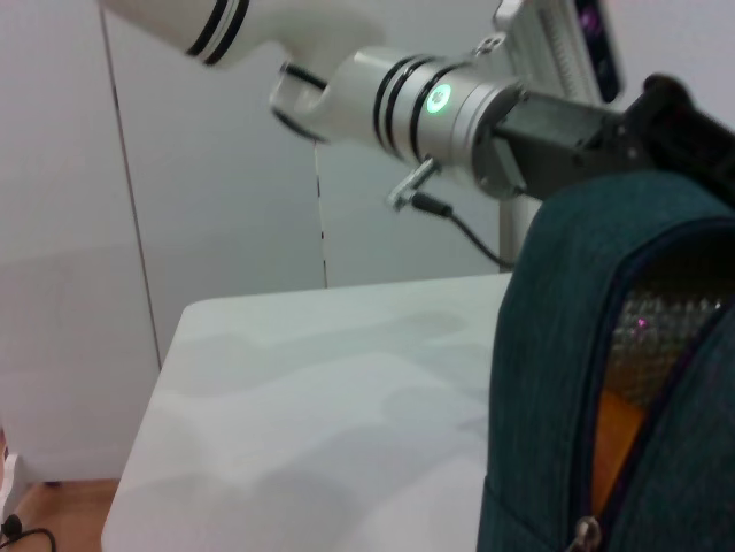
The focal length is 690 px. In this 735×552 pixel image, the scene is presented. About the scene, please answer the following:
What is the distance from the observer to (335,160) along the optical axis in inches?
57.12

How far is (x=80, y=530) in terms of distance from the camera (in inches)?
62.72

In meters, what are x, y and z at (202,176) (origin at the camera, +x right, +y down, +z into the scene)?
(-0.360, -0.214, 1.458)

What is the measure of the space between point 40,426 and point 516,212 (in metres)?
1.202

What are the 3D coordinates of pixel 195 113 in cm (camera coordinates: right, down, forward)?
(-36.2, -33.5, 141.5)

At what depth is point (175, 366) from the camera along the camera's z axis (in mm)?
546

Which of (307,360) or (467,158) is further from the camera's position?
(307,360)

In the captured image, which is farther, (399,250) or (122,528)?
(399,250)

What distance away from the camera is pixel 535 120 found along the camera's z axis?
11.77 inches

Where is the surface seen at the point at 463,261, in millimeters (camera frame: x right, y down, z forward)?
(193, -38, 1517)

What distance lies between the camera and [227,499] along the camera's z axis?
1.223 feet

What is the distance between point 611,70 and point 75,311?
56.15 inches

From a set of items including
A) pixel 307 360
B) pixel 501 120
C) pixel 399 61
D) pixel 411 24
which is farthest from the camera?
pixel 411 24

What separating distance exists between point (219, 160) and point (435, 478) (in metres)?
1.177

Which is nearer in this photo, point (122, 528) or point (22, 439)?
point (122, 528)

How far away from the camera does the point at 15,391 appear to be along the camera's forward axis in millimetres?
1620

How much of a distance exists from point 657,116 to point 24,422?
1720 millimetres

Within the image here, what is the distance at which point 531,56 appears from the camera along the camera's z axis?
1.210ft

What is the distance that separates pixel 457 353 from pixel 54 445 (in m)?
1.438

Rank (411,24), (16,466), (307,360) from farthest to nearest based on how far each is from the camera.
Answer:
(16,466) > (411,24) > (307,360)

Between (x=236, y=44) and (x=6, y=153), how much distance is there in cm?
121.2

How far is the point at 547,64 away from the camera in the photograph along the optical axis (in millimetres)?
370

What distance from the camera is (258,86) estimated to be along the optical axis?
1.397 m
